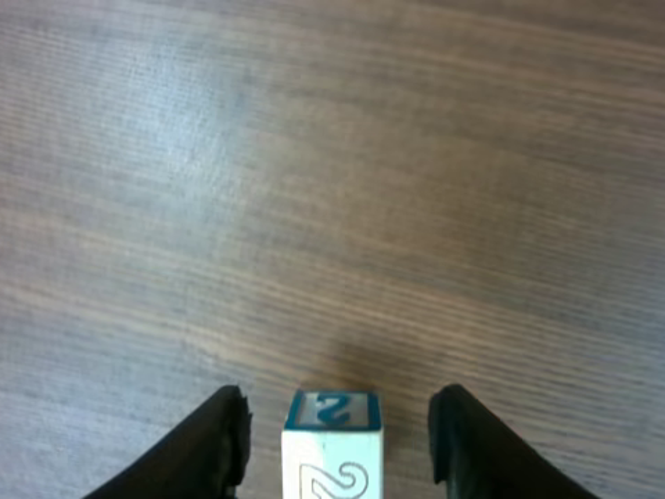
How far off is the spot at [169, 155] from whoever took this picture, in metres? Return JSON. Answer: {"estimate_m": 0.155}
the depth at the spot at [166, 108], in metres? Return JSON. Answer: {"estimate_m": 0.153}
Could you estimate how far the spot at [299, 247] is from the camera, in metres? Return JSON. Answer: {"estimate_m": 0.155}
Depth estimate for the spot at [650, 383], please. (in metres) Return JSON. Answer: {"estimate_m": 0.151}
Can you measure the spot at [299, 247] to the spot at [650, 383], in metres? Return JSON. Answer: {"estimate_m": 0.131}
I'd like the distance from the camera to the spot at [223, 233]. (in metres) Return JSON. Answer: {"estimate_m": 0.156}
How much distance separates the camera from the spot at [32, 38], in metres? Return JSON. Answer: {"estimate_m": 0.154}
